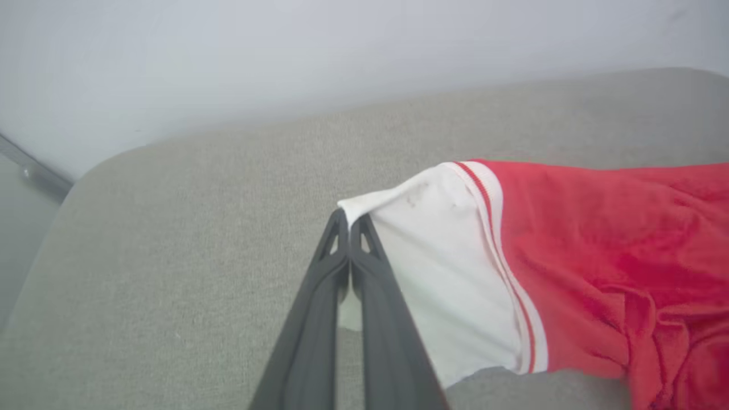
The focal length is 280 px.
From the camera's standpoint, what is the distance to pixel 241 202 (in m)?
0.309

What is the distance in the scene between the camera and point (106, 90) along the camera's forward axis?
47.1cm

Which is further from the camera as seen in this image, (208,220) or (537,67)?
(537,67)

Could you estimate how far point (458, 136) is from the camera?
352 millimetres

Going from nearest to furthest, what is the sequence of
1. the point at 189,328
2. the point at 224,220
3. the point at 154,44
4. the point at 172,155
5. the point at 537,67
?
the point at 189,328 → the point at 224,220 → the point at 172,155 → the point at 154,44 → the point at 537,67

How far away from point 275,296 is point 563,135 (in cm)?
38.3

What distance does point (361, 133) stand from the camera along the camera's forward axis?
1.205ft

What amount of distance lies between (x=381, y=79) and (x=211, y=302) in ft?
1.565

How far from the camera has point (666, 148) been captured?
1.076 ft

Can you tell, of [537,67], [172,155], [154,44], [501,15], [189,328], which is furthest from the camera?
[537,67]

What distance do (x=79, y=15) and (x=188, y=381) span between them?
0.517 meters

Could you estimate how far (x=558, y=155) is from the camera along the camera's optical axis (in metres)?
0.325

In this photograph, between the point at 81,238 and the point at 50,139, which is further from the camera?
the point at 50,139

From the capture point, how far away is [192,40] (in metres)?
0.436

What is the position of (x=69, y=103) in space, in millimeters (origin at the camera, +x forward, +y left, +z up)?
(475, 528, 167)

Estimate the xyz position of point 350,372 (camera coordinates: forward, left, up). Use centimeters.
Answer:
(20.6, 0.9, -13.2)

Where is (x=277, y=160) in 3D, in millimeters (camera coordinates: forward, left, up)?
(345, 105, 44)

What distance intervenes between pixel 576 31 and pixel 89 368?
875mm

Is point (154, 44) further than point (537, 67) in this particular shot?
No

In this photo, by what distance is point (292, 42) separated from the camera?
466 millimetres

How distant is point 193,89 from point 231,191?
0.993 feet

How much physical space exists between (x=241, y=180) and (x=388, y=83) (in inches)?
14.51

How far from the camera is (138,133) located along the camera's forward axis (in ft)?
1.820
